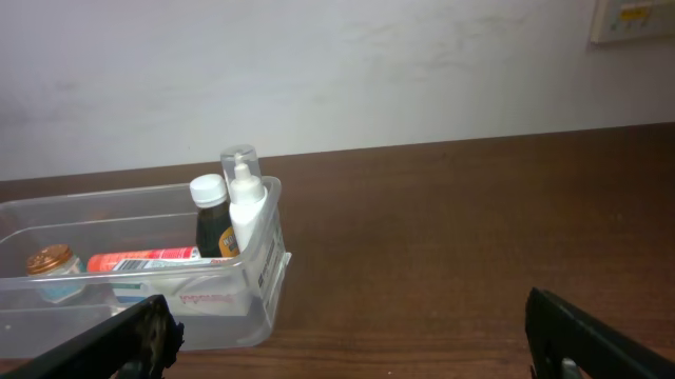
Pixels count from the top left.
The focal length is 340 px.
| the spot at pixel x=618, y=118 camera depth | 57 centimeters |
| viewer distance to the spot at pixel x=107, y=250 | 39 centimeters |
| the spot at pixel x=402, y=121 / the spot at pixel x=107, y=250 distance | 47 centimeters |
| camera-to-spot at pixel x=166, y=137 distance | 64 centimeters |
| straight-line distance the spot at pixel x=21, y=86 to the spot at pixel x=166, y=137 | 26 centimeters |
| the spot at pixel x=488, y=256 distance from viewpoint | 35 centimeters |
